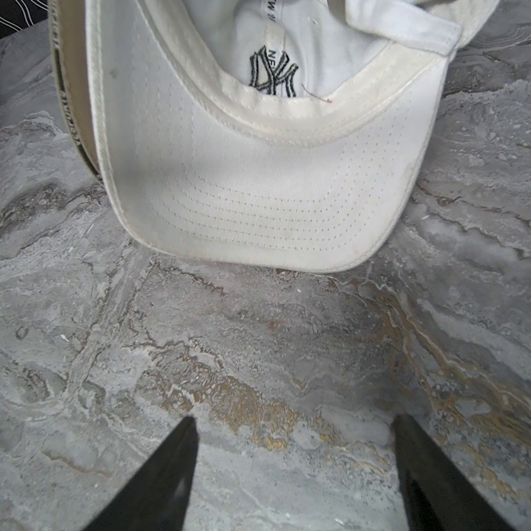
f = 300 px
Ignoring left-right and up-down, how far ahead of the fingers along the gripper's axis is the white cap at (253,186)?
Answer:
~13.4 centimetres
Is it an upward or downward move in the gripper's image to point at the white cap at (253,186)?
Answer:
up
The gripper needs to line up with the white cap at (253,186); what side-to-side move does that take?
Answer:
left 3.1 centimetres
